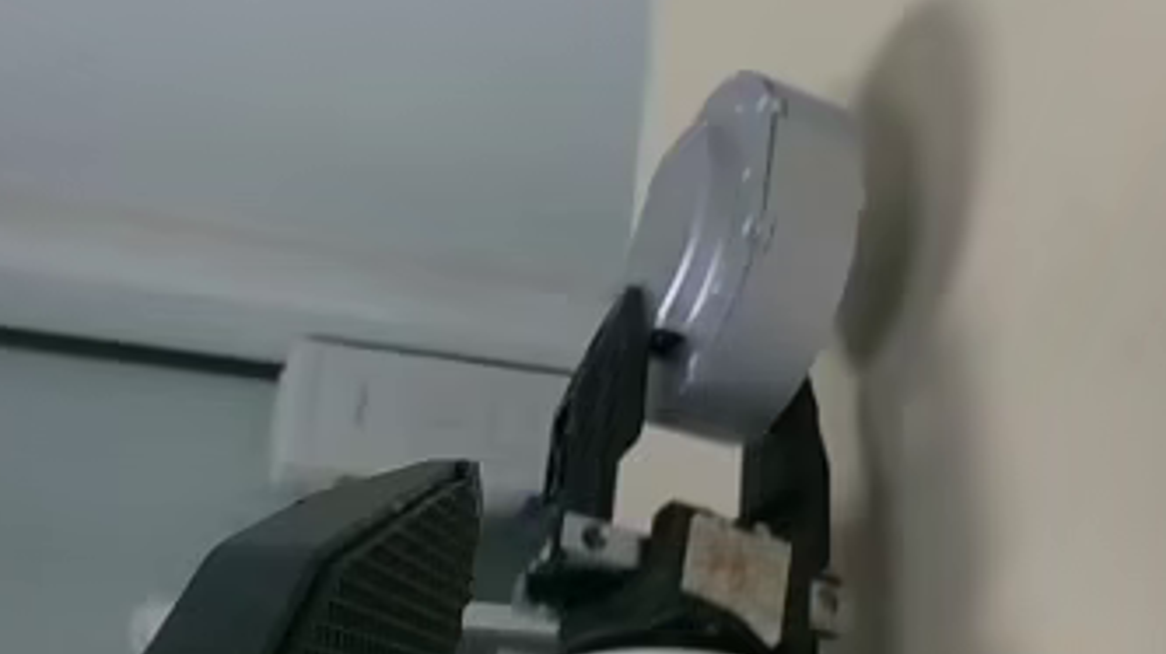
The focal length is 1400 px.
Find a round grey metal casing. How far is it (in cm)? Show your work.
Pixel: (740, 253)
Endpoints: (686, 433), (792, 89)
Apparent size = √((792 − 686)² + (433 − 89)²) = 360 px
Actual size ≈ 8.6 cm
Distance from the camera = focal length × actual size / apparent size = 1400 × 8.6 / 360 = 33.4 cm
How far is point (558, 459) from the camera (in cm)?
31.8
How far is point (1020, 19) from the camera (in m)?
0.319
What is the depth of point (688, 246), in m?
0.326
